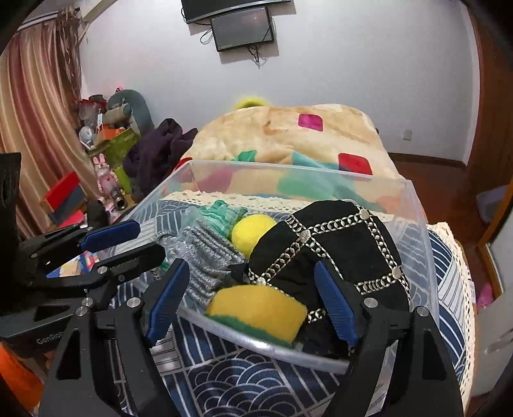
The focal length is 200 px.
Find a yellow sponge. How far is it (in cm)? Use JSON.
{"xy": [260, 311], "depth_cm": 9.5}
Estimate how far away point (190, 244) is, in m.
0.166
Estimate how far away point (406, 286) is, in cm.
8.8
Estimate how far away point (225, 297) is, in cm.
11.2
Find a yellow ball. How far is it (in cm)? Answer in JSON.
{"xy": [246, 233], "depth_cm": 17.7}
